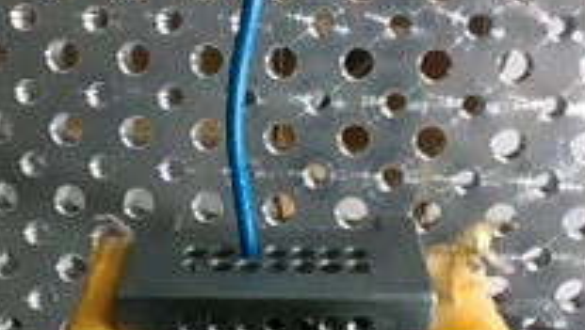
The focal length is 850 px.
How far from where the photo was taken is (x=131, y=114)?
236mm

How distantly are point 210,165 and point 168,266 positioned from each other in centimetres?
12.0

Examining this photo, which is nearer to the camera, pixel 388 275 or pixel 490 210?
pixel 388 275

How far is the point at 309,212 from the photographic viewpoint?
235 millimetres

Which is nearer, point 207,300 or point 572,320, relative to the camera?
point 207,300

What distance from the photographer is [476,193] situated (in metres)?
0.229

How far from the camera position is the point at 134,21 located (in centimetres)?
23.2

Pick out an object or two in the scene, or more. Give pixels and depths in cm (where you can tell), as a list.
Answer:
- connector (269, 286): 11.2 cm
- blue cable (241, 83)

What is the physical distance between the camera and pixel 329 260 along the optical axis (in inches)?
4.67

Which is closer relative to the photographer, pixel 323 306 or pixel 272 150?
pixel 323 306

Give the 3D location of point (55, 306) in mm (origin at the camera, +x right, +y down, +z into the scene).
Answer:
(-70, 42, 247)

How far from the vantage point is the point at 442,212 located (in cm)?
23.1

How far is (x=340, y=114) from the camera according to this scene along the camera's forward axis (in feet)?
0.754

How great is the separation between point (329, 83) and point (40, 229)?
0.094 m

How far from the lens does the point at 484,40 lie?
0.223 meters

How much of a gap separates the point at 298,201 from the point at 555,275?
0.238 ft

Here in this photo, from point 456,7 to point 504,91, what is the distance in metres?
0.025

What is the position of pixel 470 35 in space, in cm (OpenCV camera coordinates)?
(4.6, -3.3, 22.3)
